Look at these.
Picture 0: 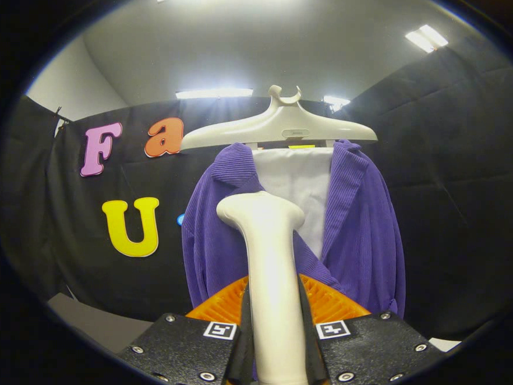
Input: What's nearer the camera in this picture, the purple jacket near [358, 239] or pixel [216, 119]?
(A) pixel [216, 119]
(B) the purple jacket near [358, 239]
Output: B
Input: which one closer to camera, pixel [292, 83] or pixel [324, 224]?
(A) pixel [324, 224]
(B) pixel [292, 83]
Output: A
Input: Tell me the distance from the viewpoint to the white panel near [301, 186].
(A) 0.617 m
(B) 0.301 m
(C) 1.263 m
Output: B
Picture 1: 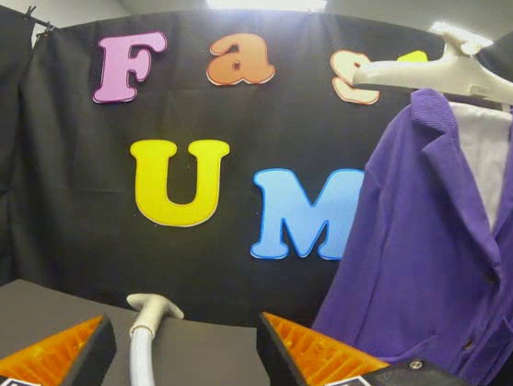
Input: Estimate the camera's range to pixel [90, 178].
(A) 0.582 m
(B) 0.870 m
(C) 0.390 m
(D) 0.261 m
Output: B
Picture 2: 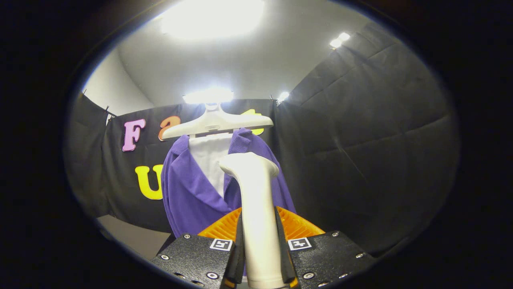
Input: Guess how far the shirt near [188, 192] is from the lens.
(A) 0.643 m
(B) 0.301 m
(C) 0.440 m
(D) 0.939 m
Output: B
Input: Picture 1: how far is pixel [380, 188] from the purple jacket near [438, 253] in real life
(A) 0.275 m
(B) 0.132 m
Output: B
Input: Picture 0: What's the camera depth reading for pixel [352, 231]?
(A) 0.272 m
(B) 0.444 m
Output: A
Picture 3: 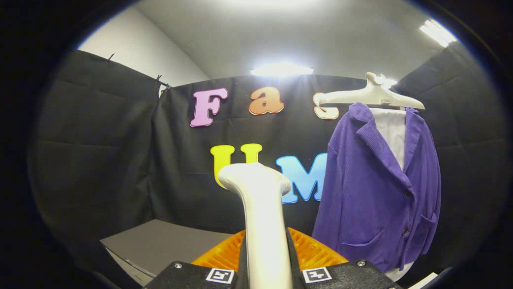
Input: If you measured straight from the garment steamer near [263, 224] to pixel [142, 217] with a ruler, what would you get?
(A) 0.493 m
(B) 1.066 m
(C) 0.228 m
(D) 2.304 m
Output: B
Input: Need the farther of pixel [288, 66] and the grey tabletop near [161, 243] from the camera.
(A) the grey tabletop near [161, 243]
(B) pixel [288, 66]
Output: B
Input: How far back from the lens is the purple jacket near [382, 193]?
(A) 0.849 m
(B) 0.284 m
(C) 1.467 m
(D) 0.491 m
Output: B
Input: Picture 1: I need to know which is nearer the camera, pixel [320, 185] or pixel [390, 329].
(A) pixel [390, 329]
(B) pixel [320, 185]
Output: A
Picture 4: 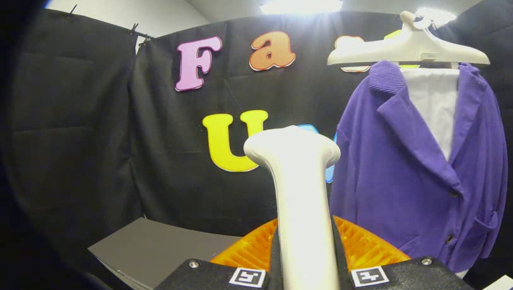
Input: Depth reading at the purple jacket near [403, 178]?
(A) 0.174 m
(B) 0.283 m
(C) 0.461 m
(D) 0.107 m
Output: B
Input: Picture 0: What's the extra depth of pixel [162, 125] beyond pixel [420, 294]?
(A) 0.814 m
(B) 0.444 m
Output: B
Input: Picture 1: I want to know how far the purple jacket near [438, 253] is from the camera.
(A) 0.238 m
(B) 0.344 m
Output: B
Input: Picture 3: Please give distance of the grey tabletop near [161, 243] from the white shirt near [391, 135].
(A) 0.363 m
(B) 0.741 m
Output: B
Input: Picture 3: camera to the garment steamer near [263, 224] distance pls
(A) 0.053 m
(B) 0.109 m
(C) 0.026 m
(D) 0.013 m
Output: B
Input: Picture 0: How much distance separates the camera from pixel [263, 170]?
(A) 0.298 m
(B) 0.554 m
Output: A
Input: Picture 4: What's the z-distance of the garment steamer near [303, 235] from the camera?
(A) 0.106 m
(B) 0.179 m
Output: A
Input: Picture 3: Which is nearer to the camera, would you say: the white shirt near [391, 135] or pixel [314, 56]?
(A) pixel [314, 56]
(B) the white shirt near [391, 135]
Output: B
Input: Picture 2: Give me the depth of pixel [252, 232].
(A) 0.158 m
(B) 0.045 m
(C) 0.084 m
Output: C
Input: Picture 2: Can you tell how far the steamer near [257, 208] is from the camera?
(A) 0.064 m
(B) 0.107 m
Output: B
